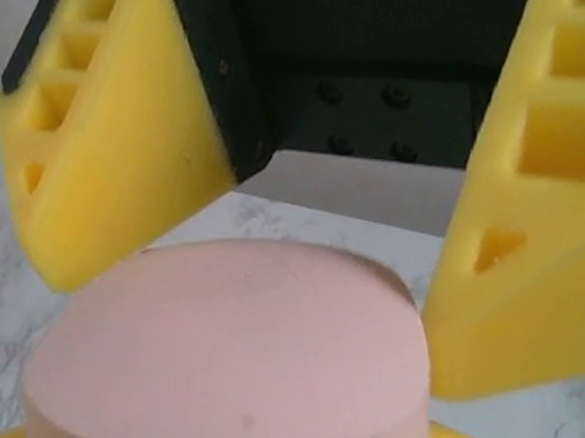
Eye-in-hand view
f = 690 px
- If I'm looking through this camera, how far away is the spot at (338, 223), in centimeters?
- 71cm
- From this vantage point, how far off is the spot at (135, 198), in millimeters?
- 130mm
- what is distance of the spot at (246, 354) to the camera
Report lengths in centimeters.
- 7cm
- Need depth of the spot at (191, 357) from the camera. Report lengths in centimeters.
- 7cm
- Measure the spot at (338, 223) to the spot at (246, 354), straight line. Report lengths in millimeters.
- 644mm
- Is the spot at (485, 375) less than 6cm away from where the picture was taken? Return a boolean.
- false
